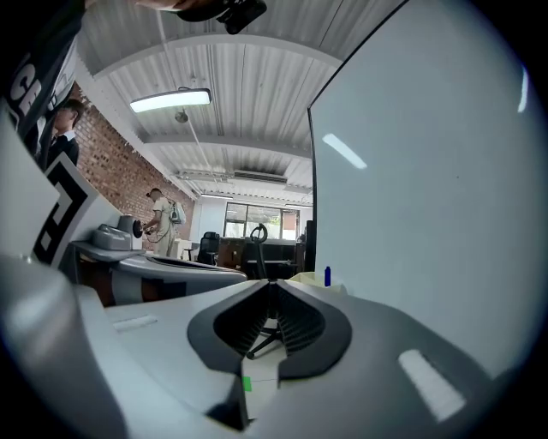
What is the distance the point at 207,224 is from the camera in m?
4.26

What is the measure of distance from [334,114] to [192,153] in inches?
129.45

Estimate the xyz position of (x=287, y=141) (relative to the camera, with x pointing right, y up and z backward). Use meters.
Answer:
(0.276, 1.455, -2.242)

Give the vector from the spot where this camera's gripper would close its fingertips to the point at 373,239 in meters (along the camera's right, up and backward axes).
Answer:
(0.209, 0.010, -0.111)

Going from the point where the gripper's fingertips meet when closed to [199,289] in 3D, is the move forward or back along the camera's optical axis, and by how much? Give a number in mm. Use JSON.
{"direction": "back", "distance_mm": 33}

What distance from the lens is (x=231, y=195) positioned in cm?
433.6

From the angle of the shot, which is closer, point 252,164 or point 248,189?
point 252,164

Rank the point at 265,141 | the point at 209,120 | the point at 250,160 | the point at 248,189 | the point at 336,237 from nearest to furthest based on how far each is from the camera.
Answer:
the point at 336,237, the point at 209,120, the point at 265,141, the point at 250,160, the point at 248,189

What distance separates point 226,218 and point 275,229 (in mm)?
1740

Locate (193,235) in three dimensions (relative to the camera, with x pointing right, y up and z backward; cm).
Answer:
(-279.2, -60.6, -414.0)

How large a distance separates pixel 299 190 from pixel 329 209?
12.493ft

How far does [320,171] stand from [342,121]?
0.18m

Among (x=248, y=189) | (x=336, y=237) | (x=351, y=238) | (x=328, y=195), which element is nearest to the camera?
(x=351, y=238)

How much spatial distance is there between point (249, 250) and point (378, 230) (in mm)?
1533

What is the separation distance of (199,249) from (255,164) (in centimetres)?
241.3

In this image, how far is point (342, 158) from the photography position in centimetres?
31.7

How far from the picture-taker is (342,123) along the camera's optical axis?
31.2 cm

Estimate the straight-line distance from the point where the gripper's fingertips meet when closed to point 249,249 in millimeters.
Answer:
1565

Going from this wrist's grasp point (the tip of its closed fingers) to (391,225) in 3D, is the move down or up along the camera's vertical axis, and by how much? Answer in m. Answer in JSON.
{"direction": "up", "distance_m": 0.039}

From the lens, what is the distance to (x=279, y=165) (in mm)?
3073

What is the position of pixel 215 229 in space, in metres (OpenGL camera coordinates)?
(-2.014, -0.389, -4.294)

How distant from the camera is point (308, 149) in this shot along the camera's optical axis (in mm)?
2397

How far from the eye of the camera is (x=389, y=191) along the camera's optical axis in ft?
0.64

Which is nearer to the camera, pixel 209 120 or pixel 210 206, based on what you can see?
pixel 209 120

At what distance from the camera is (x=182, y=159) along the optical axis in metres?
2.78

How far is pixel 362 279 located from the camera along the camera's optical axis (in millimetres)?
224

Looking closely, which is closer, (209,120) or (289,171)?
(209,120)
